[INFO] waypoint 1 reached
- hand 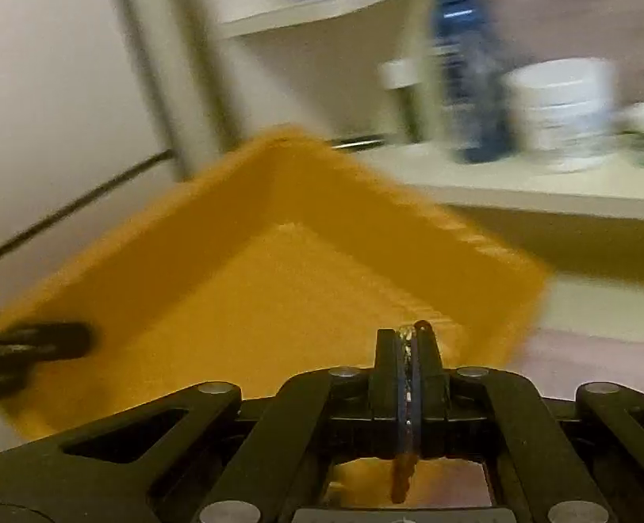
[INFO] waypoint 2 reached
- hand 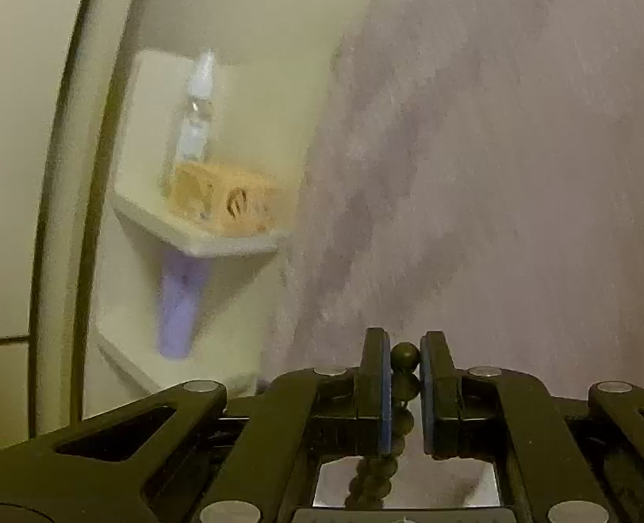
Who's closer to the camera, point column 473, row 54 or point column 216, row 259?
point column 473, row 54
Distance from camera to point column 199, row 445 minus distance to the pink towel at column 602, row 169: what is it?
about -233 millimeters
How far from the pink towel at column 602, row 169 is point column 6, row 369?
about 703 millimeters
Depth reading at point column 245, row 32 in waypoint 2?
about 492 millimeters
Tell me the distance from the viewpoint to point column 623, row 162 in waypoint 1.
about 314 millimeters
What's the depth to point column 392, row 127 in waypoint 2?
about 396 millimeters
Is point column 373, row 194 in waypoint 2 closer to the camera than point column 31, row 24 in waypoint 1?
yes
